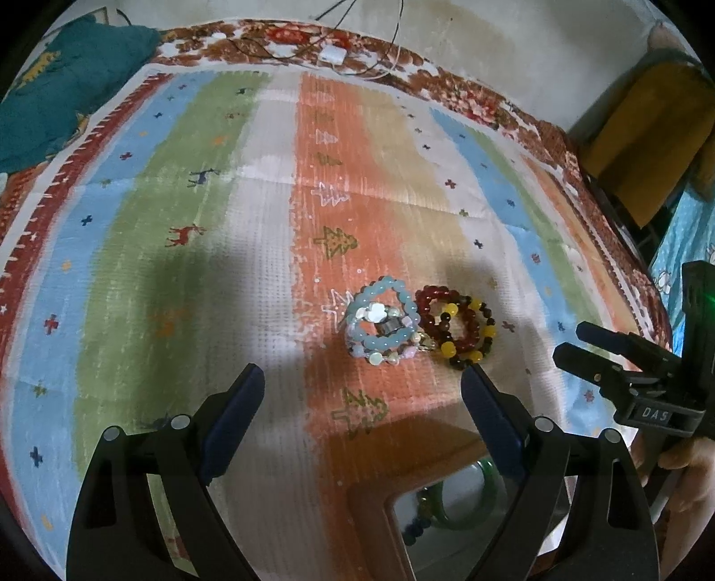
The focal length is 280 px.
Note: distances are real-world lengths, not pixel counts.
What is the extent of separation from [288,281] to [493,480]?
24.9 centimetres

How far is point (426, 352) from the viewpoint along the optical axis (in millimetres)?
231

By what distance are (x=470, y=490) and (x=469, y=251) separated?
265 millimetres

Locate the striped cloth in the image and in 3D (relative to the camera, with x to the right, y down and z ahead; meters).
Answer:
(250, 250), at (-0.094, -0.038, 0.217)

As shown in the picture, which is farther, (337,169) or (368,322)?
(337,169)

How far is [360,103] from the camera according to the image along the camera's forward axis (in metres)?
0.439

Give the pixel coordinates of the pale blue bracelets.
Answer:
(382, 324)

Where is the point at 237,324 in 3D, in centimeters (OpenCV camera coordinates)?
(-9.1, 2.1, 18.4)

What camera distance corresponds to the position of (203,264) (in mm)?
196

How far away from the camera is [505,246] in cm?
35.6

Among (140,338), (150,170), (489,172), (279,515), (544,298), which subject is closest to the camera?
(279,515)

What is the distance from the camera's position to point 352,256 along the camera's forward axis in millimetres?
252

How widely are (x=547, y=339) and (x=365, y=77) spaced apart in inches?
27.02

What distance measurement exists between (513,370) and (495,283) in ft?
0.364

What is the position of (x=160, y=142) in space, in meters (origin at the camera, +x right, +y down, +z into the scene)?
(-0.259, -0.197, 0.241)

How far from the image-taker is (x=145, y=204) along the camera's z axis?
0.198 metres

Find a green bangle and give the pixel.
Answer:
[481, 508]

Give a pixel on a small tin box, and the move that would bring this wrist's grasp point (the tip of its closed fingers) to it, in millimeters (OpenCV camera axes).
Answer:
[393, 514], offset (15, 69, -31)

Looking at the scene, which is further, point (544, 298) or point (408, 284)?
point (544, 298)

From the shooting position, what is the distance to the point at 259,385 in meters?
0.104

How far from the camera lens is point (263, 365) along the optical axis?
17.7cm
